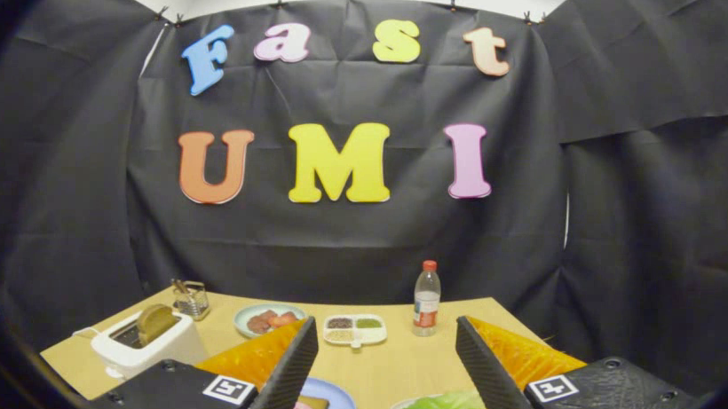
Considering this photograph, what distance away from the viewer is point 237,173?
97.5 cm

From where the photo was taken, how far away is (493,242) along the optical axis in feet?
3.31

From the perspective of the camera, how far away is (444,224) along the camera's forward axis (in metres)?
1.00

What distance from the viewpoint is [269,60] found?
3.124 feet

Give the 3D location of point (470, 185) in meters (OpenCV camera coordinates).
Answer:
(0.386, -0.076, 0.986)

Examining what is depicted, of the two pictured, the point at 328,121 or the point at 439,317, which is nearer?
the point at 439,317

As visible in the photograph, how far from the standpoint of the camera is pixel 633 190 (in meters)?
0.59

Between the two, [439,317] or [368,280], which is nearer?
[439,317]

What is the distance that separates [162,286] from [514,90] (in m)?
1.70

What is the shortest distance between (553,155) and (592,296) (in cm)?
64.5

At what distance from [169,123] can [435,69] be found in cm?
110.1

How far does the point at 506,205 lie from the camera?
38.90 inches

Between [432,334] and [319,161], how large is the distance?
2.412 ft

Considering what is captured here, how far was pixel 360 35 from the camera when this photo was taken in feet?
3.15

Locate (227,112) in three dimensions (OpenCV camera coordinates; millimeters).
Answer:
(-536, -397, 959)

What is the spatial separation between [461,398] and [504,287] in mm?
735

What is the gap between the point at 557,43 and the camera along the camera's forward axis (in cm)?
81.1

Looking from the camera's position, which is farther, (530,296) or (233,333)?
(530,296)

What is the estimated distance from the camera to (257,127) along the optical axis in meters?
0.97

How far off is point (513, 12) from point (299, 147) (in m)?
1.24

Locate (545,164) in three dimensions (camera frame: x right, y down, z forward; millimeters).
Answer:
(689, -172, 925)
